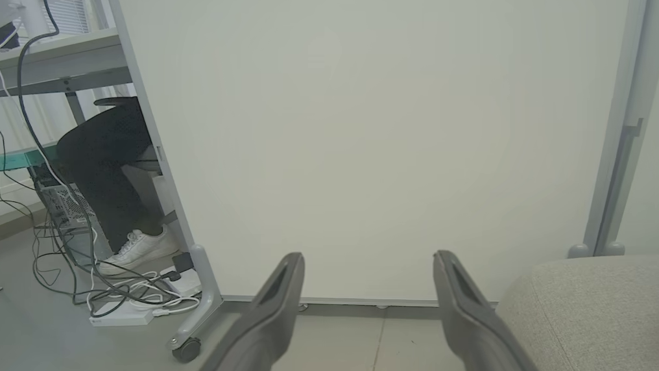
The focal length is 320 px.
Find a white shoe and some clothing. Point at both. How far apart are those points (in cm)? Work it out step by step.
White shoe: pixel (144, 248), depth ≈ 126.4 cm
Clothing: pixel (103, 144), depth ≈ 108.1 cm
Difference in the image plane ≈ 38.4 cm
Depth difference = 126.4 − 108.1 = 18.3 cm
Distance = √(difference in the image plane² + depth difference²) = √(38.4² + 18.3²) = 42.5 cm
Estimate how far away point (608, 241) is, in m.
0.670
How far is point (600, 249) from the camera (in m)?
0.681
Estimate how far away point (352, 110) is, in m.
0.635
